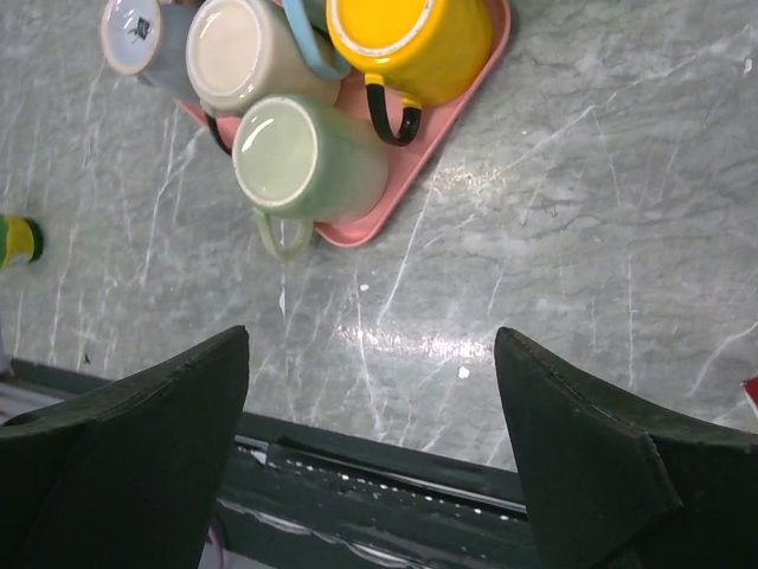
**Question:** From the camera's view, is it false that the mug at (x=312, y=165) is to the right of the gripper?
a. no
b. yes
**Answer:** b

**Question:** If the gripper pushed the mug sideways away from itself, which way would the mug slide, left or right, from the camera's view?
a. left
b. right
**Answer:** a

